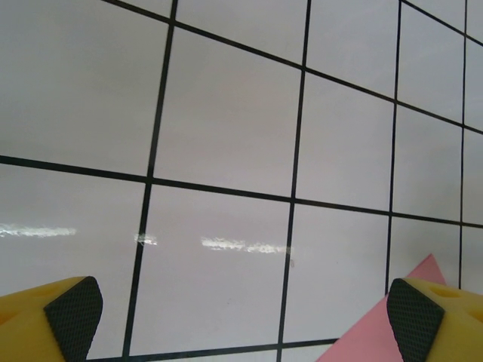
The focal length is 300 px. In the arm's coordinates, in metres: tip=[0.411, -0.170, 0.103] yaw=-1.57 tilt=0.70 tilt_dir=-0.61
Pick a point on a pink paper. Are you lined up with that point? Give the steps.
Pink paper: at (370, 342)
Going straight down, the gripper lands at: (174, 253)
Gap right in the picture ≈ 0.157 m
Gap up in the picture ≈ -0.079 m
Picture right, in the arm's axes = (cos(yaw), sin(yaw)) = (cos(-1.57), sin(-1.57)) = (0.001, -1.000)
Picture up, in the arm's axes = (-sin(yaw), cos(yaw)) = (1.000, 0.001)
Move = gap right · picture right + gap up · picture up = 0.157 · (0.001, -1.000) + (-0.079) · (1.000, 0.001) = (-0.079, -0.157) m
New position = tip + move = (0.411, -0.170) + (-0.079, -0.157) = (0.332, -0.327) m
Length of the move = √((-0.079)² + (-0.157)²) = 0.176 m
Lined up (within 0.02 m)? 0.176 ≥ 0.02, so no
